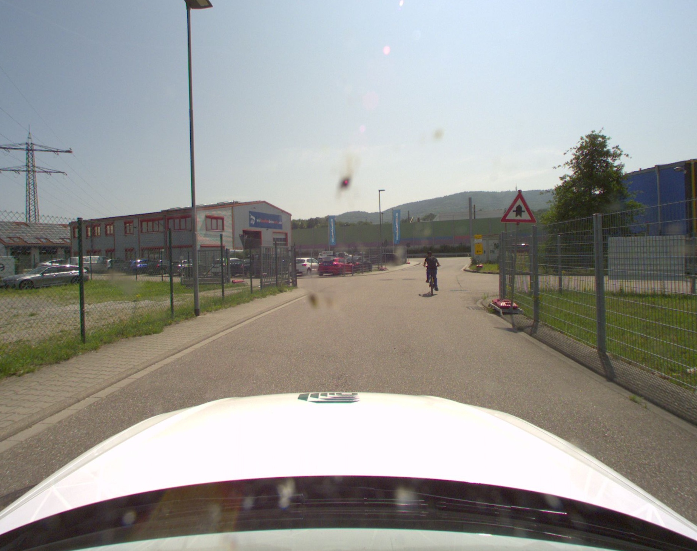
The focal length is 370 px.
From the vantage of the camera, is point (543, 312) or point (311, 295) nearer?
point (543, 312)

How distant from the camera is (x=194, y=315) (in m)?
8.56

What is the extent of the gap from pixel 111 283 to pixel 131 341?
65.3 ft

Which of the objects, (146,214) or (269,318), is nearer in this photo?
(269,318)

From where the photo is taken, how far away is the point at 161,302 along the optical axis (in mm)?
14347

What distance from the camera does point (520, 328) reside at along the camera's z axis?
25.7 feet

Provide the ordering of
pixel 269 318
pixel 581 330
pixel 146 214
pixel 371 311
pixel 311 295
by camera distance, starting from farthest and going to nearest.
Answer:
pixel 146 214 → pixel 311 295 → pixel 371 311 → pixel 269 318 → pixel 581 330

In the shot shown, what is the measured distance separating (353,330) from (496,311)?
14.2ft

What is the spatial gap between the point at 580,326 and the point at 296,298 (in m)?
7.98

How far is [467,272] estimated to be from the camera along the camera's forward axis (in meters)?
29.0

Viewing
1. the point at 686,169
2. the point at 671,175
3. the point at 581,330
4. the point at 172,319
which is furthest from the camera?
the point at 671,175

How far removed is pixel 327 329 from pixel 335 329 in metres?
0.16

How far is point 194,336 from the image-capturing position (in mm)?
6559

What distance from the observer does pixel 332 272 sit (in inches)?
1091

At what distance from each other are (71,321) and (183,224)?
38.7m

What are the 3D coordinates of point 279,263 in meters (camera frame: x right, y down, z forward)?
(-3.22, -0.58, 16.71)

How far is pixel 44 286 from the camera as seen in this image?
21.4 metres

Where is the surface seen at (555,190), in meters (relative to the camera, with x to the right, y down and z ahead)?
(15.56, -6.37, 28.59)

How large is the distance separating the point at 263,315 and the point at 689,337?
320 inches

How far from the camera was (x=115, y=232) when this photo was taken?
139 feet

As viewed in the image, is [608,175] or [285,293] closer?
[285,293]

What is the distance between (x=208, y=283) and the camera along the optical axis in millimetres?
20212

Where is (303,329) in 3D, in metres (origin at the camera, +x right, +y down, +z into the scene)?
(-0.94, 1.06, 7.41)
